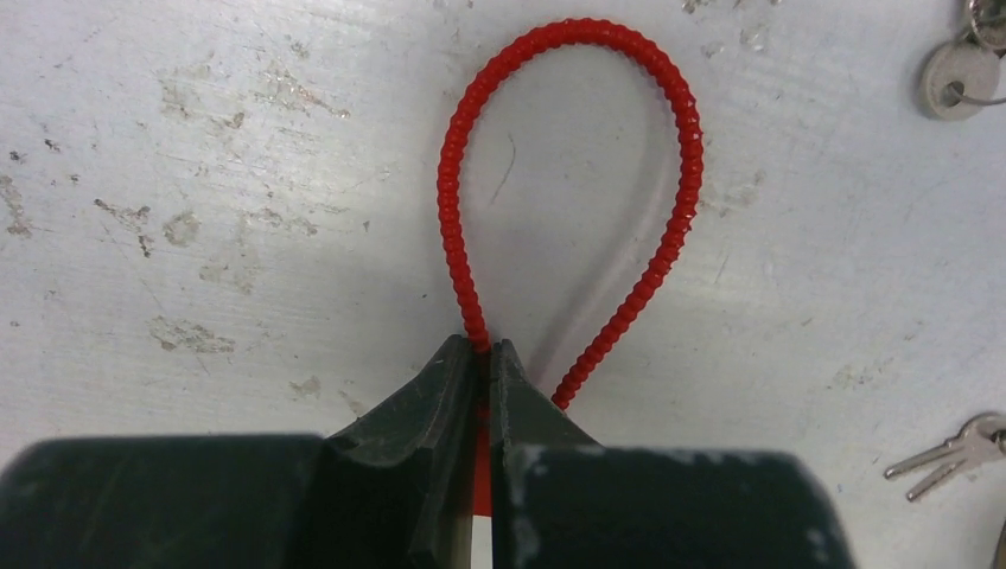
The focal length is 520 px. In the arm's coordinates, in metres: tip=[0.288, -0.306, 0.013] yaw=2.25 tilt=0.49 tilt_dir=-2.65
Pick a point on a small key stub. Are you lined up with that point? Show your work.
Small key stub: pixel (962, 65)
Spot straight below the gripper: (482, 345)
Offset right in the image ≈ 0.116 m
Offset up in the image ≈ 0.076 m
Image right, in the arm's axes = (cos(yaw), sin(yaw)) = (cos(2.25), sin(2.25)) = (-0.628, 0.778)
Image up, in the arm's axes = (-sin(yaw), cos(yaw)) = (-0.778, -0.628)
Move = offset right × image right + offset up × image up = 0.116 × (-0.628, 0.778) + 0.076 × (-0.778, -0.628) = (-0.132, 0.043) m
Goal = tip + move = (0.288, -0.306) + (-0.132, 0.043) = (0.156, -0.263) m
Length of the move = √((-0.132)² + 0.043²) = 0.139 m
Lined up (within 0.02 m)? 0.139 ≥ 0.02, so no
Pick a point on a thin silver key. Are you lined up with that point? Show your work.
Thin silver key: pixel (966, 451)
Spot straight below the gripper: (482, 345)
Offset right in the image ≈ 0.173 m
Offset up in the image ≈ -0.050 m
Image right, in the arm's axes = (cos(yaw), sin(yaw)) = (cos(2.25), sin(2.25)) = (-0.628, 0.778)
Image up, in the arm's axes = (-sin(yaw), cos(yaw)) = (-0.778, -0.628)
Move = offset right × image right + offset up × image up = 0.173 × (-0.628, 0.778) + (-0.050) × (-0.778, -0.628) = (-0.070, 0.166) m
Goal = tip + move = (0.288, -0.306) + (-0.070, 0.166) = (0.218, -0.140) m
Length of the move = √((-0.070)² + 0.166²) = 0.180 m
Lined up (within 0.02 m)? 0.180 ≥ 0.02, so no
